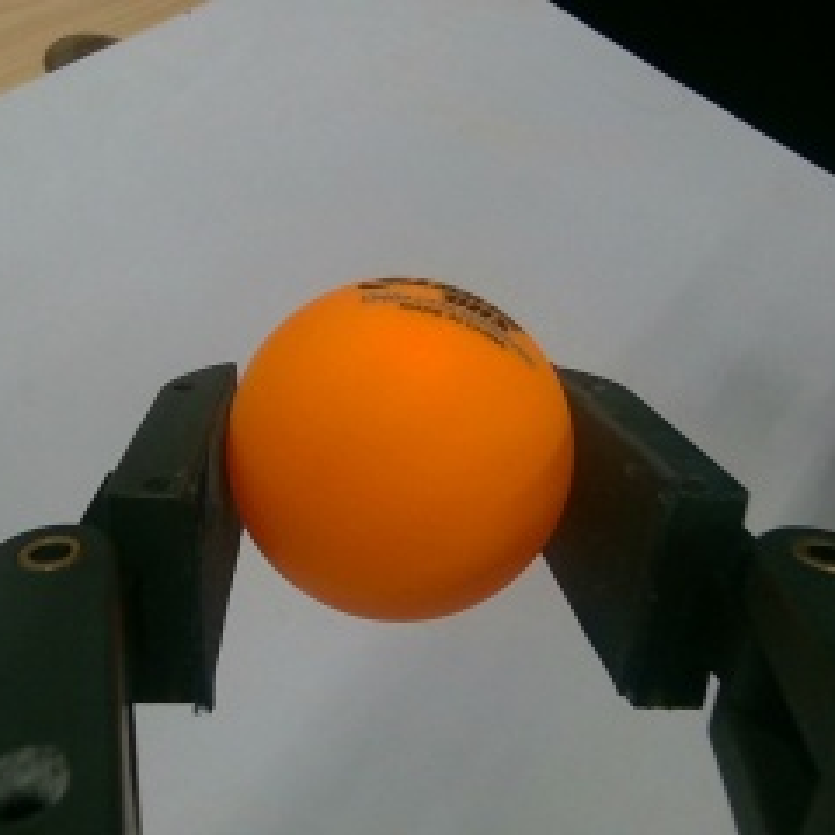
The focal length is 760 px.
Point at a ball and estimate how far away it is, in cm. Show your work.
Location: (398, 454)
Edges: (227, 450), (572, 450)
Size in the image = 572 − 227 = 345 px
Physical size ≈ 4.0 cm
Depth = focal length × physical size ÷ size in the image = 760 × 4.0 ÷ 345 = 8.8 cm
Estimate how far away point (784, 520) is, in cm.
29.8
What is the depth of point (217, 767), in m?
0.217
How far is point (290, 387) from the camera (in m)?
0.086
